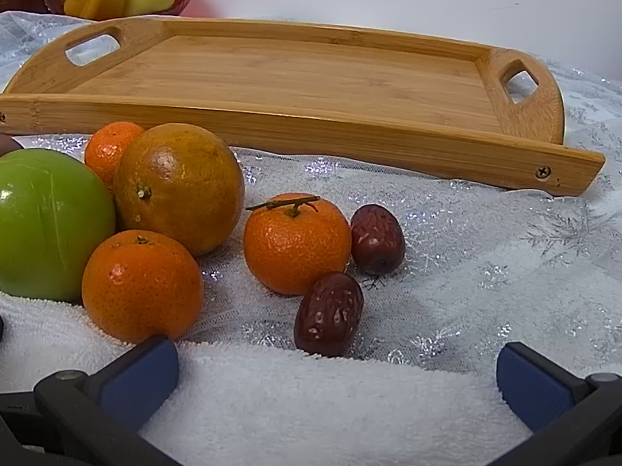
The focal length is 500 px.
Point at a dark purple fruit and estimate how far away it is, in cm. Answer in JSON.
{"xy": [325, 327], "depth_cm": 15.7}
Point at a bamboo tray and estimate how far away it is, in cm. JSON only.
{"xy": [426, 105], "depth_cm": 32.7}
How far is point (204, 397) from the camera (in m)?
0.134
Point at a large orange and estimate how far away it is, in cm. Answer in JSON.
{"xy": [178, 184], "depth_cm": 17.7}
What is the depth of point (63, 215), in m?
0.154
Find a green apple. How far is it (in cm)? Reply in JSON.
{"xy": [43, 211], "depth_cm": 14.9}
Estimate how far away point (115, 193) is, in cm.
18.5
